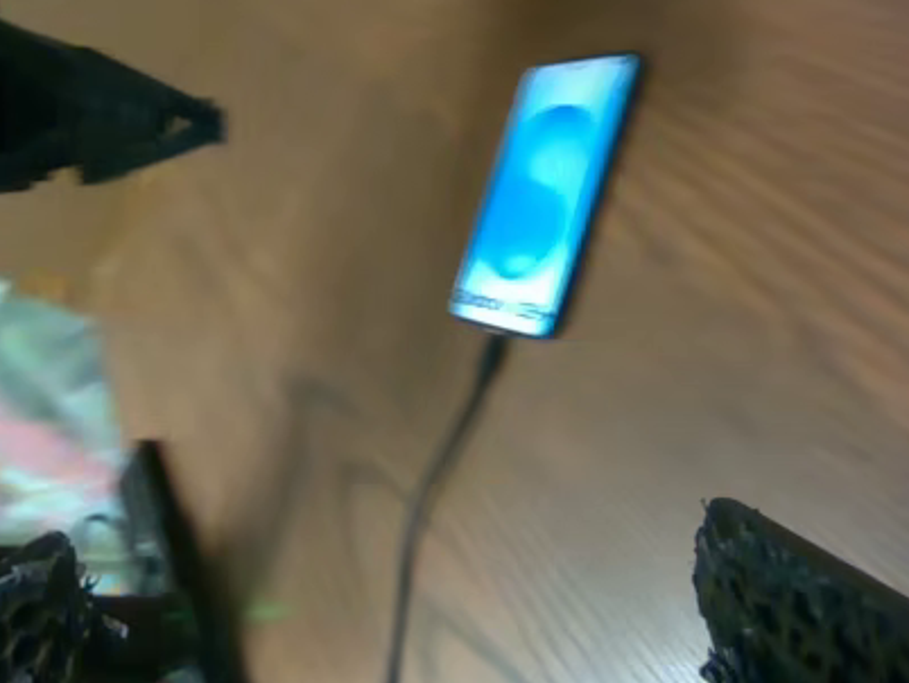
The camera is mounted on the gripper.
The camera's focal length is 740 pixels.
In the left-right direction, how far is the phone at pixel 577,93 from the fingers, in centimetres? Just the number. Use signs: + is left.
-11.2
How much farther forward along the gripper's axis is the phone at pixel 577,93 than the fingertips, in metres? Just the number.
0.337
